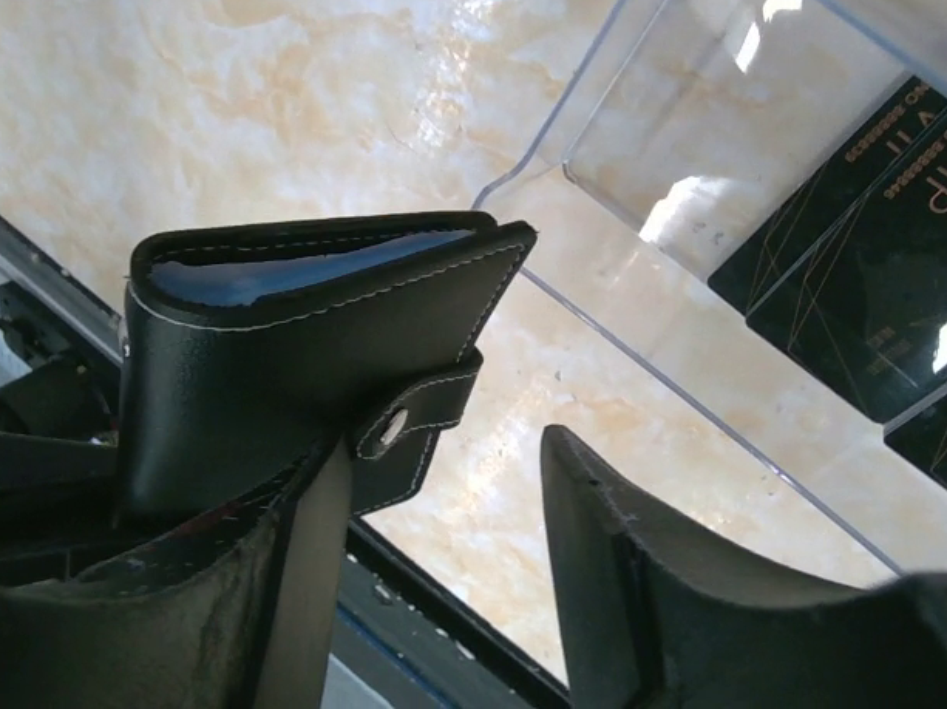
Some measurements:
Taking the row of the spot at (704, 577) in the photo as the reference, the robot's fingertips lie above it.
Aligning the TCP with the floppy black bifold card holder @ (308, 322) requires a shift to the left.
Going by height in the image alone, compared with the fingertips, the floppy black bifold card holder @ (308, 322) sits higher.
